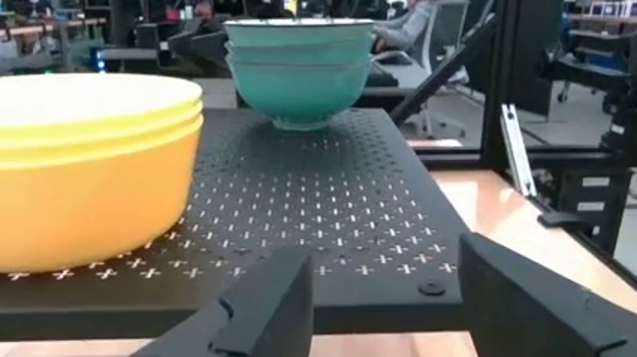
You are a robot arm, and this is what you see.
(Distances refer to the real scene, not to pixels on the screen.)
- distance the point at (213, 60) and the point at (36, 181)
- 37.4 cm
- What's the distance to the point at (295, 56) from the camera position?
- 33.3 cm
- Find the depth of the point at (477, 281).
- 9.3 cm
- Using depth, how far is the point at (477, 281) from the point at (68, 44)?
- 588.5 cm
- Find the distance between the point at (213, 60) and the camera.
- 51.4 cm
- Now determine: the point at (68, 44) or the point at (328, 72), which is farther from the camera?
- the point at (68, 44)
